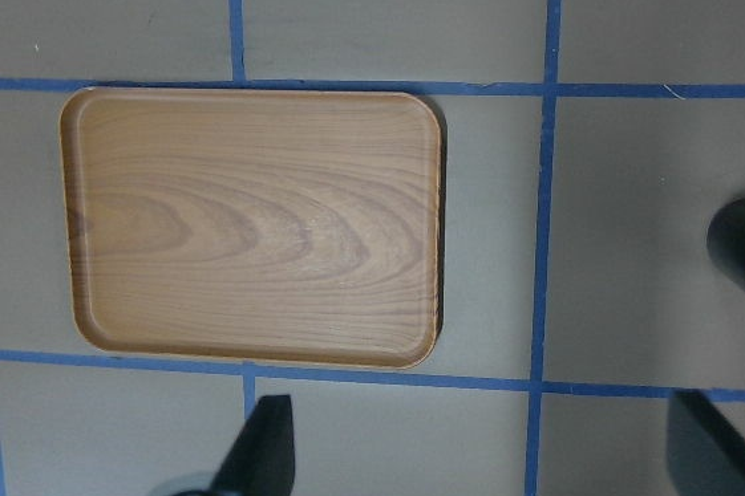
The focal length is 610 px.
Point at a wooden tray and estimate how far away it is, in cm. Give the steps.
Position in the image: (248, 224)
Edge pixels: (68, 223), (439, 231)
Apparent size = √((439 − 68)² + (231 − 223)²) = 371 px
Physical size ≈ 31.1 cm
Distance from the camera = focal length × physical size / apparent size = 610 × 31.1 / 371 = 51.1 cm
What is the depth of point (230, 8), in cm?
47.4
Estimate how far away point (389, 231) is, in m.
0.490
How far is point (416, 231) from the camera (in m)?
0.488
